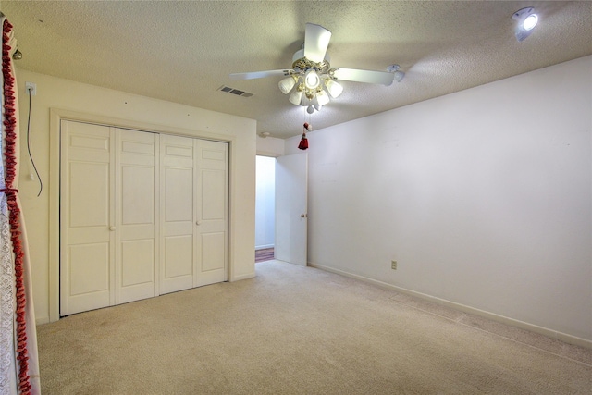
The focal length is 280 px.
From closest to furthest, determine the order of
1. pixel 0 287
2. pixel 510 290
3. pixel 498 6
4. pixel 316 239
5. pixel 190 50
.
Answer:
pixel 0 287 → pixel 498 6 → pixel 190 50 → pixel 510 290 → pixel 316 239

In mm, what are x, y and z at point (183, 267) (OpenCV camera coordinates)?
(-1489, 932, 3699)

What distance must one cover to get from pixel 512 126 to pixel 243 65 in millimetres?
2664

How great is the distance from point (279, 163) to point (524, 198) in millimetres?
3829

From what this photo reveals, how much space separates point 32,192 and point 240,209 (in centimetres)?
227

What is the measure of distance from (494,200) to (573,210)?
23.1 inches

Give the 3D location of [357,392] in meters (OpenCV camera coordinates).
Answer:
(0.40, 1.27, 1.81)

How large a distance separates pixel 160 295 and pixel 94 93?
243cm

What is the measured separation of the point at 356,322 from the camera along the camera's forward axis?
2.80 meters

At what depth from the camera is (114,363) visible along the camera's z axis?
2105mm

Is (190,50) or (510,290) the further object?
(510,290)

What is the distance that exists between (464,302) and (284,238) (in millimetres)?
3138

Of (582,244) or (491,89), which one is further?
(491,89)

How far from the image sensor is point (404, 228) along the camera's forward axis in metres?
3.64

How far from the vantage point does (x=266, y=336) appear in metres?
2.51

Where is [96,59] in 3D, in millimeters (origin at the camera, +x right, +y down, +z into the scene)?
(-1734, -1199, 2428)

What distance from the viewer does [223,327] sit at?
266cm

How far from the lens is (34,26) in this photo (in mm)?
1957

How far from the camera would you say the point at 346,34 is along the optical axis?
205 centimetres

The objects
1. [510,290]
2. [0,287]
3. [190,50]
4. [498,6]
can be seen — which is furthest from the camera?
[510,290]

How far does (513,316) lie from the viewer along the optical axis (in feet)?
8.96

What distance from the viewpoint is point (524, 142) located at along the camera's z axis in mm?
2684

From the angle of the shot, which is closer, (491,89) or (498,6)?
(498,6)
